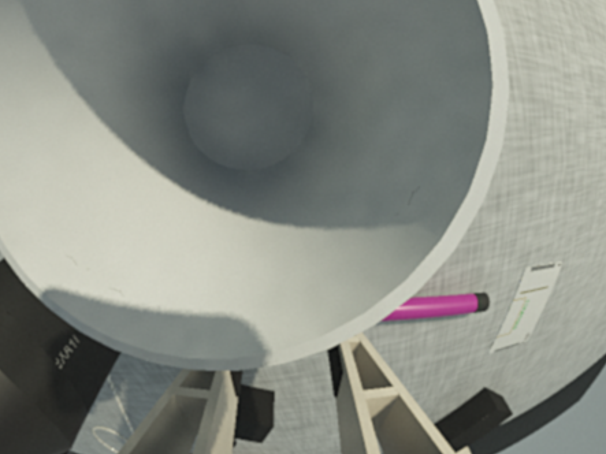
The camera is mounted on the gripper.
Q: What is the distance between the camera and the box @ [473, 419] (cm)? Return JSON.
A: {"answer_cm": 19.3}
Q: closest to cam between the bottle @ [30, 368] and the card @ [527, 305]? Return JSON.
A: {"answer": "bottle"}
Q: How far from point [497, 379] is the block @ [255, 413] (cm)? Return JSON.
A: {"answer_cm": 24.4}
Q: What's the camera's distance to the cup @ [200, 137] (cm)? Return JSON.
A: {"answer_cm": 11.0}
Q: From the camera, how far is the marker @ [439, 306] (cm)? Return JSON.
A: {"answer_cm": 14.3}
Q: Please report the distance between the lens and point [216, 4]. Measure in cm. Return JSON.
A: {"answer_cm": 6.2}
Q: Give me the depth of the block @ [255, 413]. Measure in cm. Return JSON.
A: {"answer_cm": 15.6}
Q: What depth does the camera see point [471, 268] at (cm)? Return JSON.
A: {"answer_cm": 15.0}
